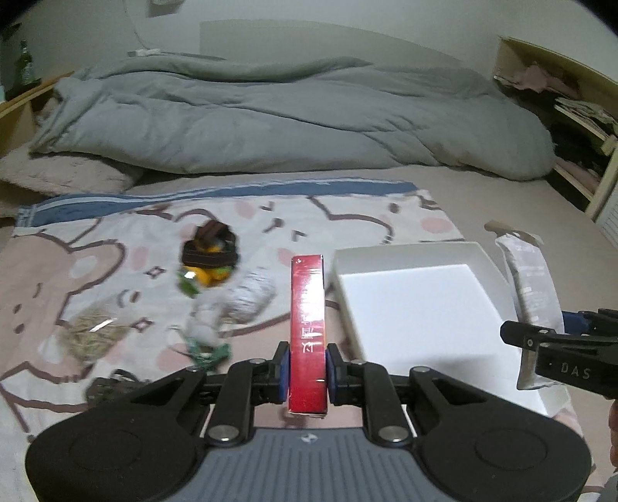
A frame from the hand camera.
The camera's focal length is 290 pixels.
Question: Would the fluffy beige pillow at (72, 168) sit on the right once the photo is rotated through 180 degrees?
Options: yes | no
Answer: yes

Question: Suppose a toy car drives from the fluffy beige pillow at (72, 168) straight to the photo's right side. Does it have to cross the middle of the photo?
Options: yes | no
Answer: yes

